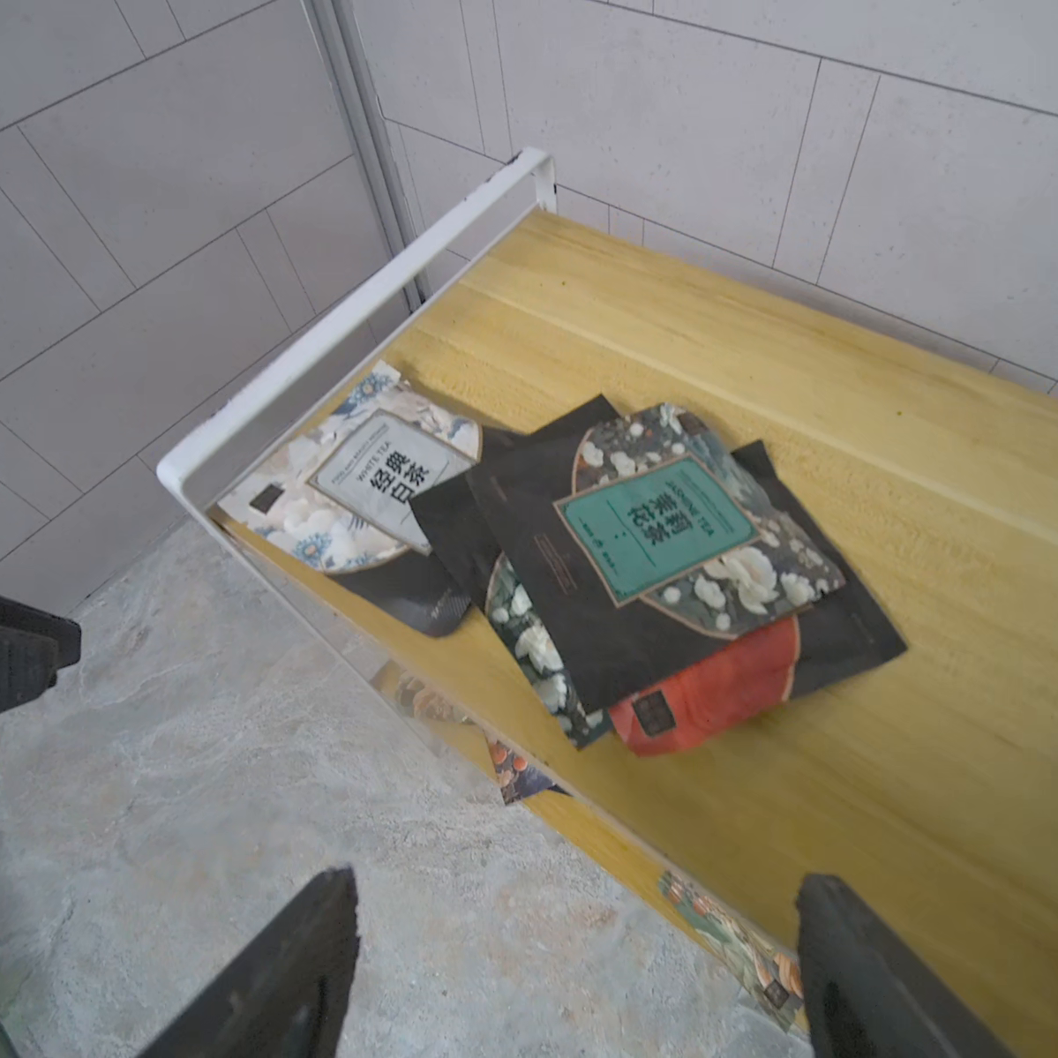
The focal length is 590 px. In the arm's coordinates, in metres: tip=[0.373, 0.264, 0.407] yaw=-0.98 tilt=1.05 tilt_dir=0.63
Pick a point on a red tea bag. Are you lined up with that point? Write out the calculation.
Red tea bag: at (715, 701)
Spot straight below the gripper: (614, 966)
Error right in the picture ~ 0.032 m
Error up in the picture ~ 0.045 m
Picture right, in the arm's axes = (cos(yaw), sin(yaw)) = (cos(-0.98), sin(-0.98)) = (0.557, -0.830)
Picture up, in the arm's axes = (-sin(yaw), cos(yaw)) = (0.830, 0.557)
Move = error right * picture right + error up * picture up = 0.032 * (0.557, -0.830) + 0.045 * (0.830, 0.557) = (0.055, -0.001) m
Goal = tip + move = (0.373, 0.264) + (0.055, -0.001) = (0.428, 0.263) m
Length of the move = sqrt(0.055**2 + (-0.001)**2) = 0.055 m
Lined up (within 0.02 m)? 0.055 >= 0.02, so no
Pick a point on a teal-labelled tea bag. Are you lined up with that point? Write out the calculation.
Teal-labelled tea bag: at (646, 536)
Spot straight below the gripper: (614, 966)
Error right in the picture ~ 0.017 m
Error up in the picture ~ 0.088 m
Picture right, in the arm's axes = (cos(yaw), sin(yaw)) = (cos(-0.98), sin(-0.98)) = (0.557, -0.830)
Picture up, in the arm's axes = (-sin(yaw), cos(yaw)) = (0.830, 0.557)
Move = error right * picture right + error up * picture up = 0.017 * (0.557, -0.830) + 0.088 * (0.830, 0.557) = (0.083, 0.035) m
Goal = tip + move = (0.373, 0.264) + (0.083, 0.035) = (0.456, 0.299) m
Length of the move = sqrt(0.083**2 + 0.035**2) = 0.090 m
Lined up (within 0.02 m)? 0.090 >= 0.02, so no
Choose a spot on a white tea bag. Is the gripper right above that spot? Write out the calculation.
White tea bag: at (375, 481)
Spot straight below the gripper: (614, 966)
Error right in the picture ~ -0.071 m
Error up in the picture ~ 0.120 m
Picture right, in the arm's axes = (cos(yaw), sin(yaw)) = (cos(-0.98), sin(-0.98)) = (0.557, -0.830)
Picture up, in the arm's axes = (-sin(yaw), cos(yaw)) = (0.830, 0.557)
Move = error right * picture right + error up * picture up = -0.071 * (0.557, -0.830) + 0.120 * (0.830, 0.557) = (0.060, 0.126) m
Goal = tip + move = (0.373, 0.264) + (0.060, 0.126) = (0.433, 0.390) m
Length of the move = sqrt(0.060**2 + 0.126**2) = 0.140 m
Lined up (within 0.02 m)? 0.140 >= 0.02, so no
